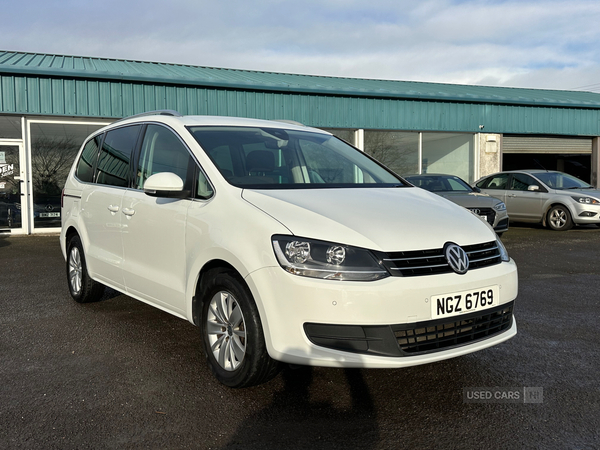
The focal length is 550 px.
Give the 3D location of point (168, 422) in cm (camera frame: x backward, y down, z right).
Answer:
(-283, 101, -67)

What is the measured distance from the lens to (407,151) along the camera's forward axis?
1634 centimetres

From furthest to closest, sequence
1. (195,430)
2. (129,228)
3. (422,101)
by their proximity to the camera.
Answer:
(422,101), (129,228), (195,430)

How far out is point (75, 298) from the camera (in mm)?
5531

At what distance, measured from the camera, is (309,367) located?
3.62 meters

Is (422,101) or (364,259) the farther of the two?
(422,101)

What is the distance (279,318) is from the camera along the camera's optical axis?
2857 millimetres

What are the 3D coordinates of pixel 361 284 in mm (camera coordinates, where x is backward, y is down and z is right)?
(-2773, 299, 309)

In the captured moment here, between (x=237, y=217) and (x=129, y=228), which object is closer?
(x=237, y=217)

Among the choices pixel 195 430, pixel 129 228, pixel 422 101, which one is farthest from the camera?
pixel 422 101

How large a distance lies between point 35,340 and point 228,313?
1.95 metres

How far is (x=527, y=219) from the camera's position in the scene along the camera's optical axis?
13.2 m

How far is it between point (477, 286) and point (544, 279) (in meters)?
4.22

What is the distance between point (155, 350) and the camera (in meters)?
4.02

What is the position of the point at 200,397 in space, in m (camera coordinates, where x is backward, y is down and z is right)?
(-3.15, 0.99, -0.57)

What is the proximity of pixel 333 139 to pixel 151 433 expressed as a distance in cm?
286

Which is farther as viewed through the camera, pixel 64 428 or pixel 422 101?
pixel 422 101

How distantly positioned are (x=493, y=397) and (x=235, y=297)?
1.58 meters

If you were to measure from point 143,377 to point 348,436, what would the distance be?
146 centimetres

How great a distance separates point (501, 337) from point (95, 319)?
3435mm

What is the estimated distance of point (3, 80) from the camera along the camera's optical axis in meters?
11.9

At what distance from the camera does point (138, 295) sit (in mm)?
4223

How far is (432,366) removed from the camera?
3.66m
